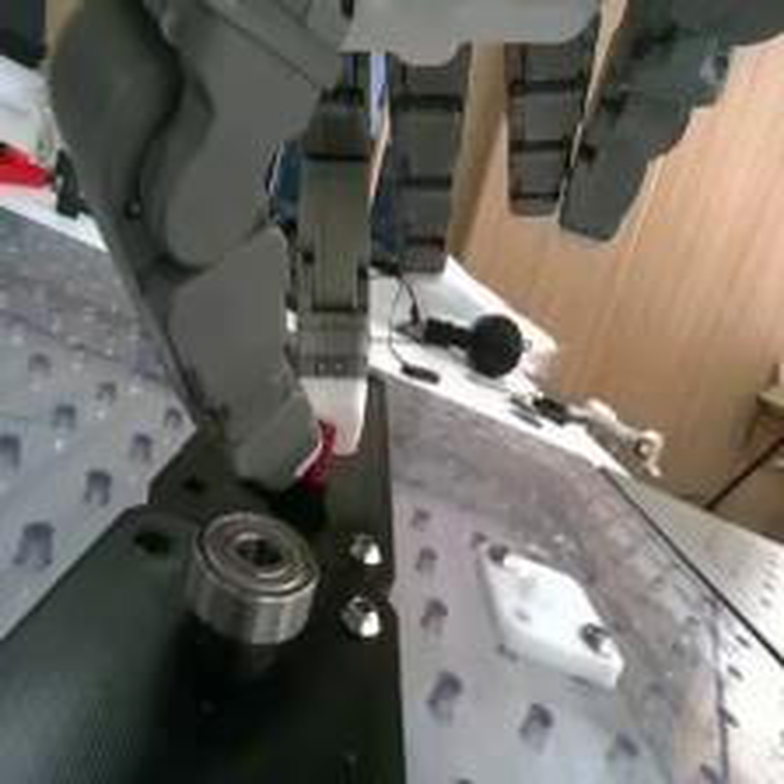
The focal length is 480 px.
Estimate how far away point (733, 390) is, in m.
2.775
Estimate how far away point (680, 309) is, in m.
2.654
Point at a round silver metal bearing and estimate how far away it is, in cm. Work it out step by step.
Pixel: (253, 575)
Endpoints: (189, 566), (312, 591)
Apparent size = √((312 − 189)² + (591 − 566)²) = 126 px
Real size ≈ 2.2 cm
Depth = focal length × real size / apparent size = 480 × 2.2 / 126 = 8.4 cm
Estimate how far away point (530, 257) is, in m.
2.499
